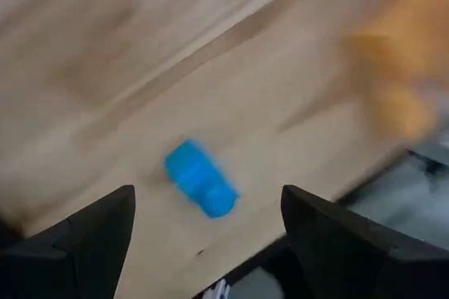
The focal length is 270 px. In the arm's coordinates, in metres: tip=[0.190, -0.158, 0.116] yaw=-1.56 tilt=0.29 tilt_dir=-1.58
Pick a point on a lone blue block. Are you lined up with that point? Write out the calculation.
Lone blue block: at (201, 179)
Going straight down, the gripper lands at: (154, 122)
Gap right in the picture ≈ 0.028 m
Gap up in the picture ≈ -0.038 m
Picture right, in the arm's axes = (cos(yaw), sin(yaw)) = (cos(-1.56), sin(-1.56)) = (0.011, -1.000)
Picture up, in the arm's axes = (-sin(yaw), cos(yaw)) = (1.000, 0.011)
Move = gap right · picture right + gap up · picture up = 0.028 · (0.011, -1.000) + (-0.038) · (1.000, 0.011) = (-0.038, -0.028) m
Target = tip + move = (0.190, -0.158) + (-0.038, -0.028) = (0.152, -0.186) m
Distance to move = √((-0.038)² + (-0.028)²) = 0.047 m
Lined up (within 0.02 m)? 0.047 ≥ 0.02, so no
